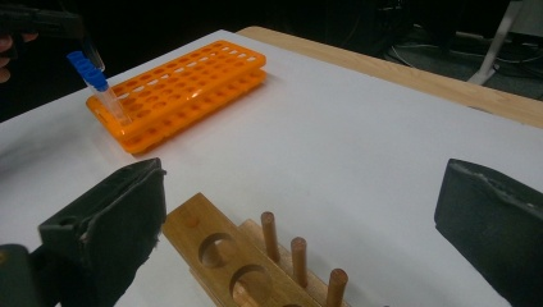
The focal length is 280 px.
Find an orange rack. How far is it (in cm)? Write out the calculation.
Pixel: (172, 95)
Opposite edges: (107, 128), (264, 57)
Span in the image = sqrt((264 - 107)^2 + (128 - 57)^2) = 172 px
Actual span: about 23.9 cm
Depth = focal length * actual span / span in the image = 280 * 23.9 / 172 = 38.9 cm
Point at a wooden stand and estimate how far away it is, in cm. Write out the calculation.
Pixel: (246, 278)
Opposite edges: (167, 238), (344, 286)
Span in the image = sqrt((344 - 167)^2 + (286 - 238)^2) = 183 px
Actual span: about 10.7 cm
Depth = focal length * actual span / span in the image = 280 * 10.7 / 183 = 16.4 cm
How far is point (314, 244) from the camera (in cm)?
24.8
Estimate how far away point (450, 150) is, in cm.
31.1
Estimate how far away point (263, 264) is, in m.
0.152
